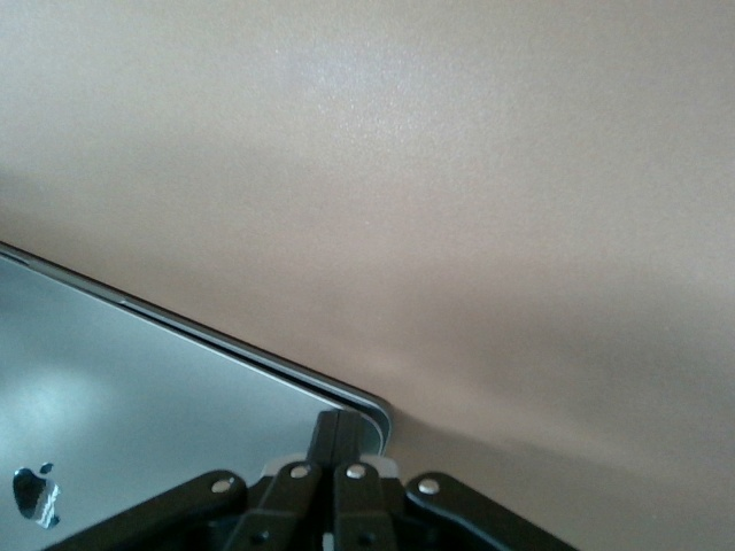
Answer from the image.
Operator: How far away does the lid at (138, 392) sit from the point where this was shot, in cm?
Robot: Maybe 19.5 centimetres.
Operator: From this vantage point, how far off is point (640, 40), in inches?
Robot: That's 5.4 inches.
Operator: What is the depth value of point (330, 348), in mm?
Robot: It's roughly 178 millimetres from the lens.
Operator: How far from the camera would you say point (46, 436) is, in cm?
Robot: About 21.1 centimetres.
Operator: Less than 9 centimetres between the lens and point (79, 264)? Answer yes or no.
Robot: No.
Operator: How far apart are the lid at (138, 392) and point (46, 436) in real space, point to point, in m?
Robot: Close to 0.061 metres.
